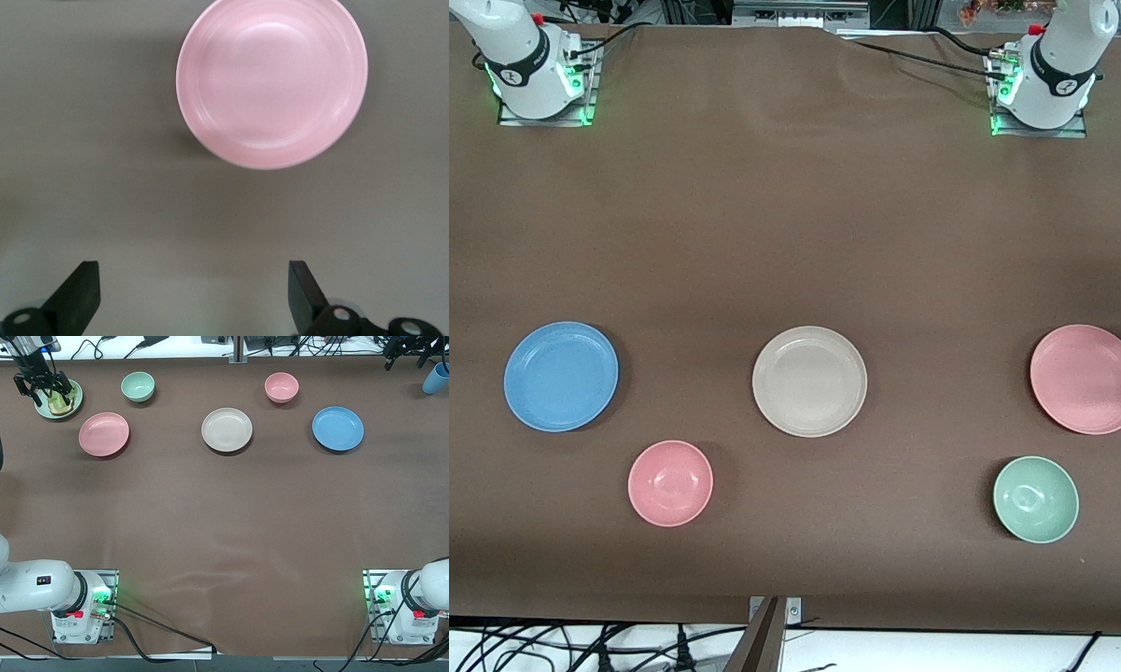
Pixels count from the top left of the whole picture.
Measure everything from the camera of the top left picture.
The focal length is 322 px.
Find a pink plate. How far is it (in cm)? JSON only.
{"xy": [272, 75], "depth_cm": 34.9}
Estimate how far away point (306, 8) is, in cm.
31.2
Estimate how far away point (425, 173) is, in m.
0.404
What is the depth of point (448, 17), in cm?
32.6
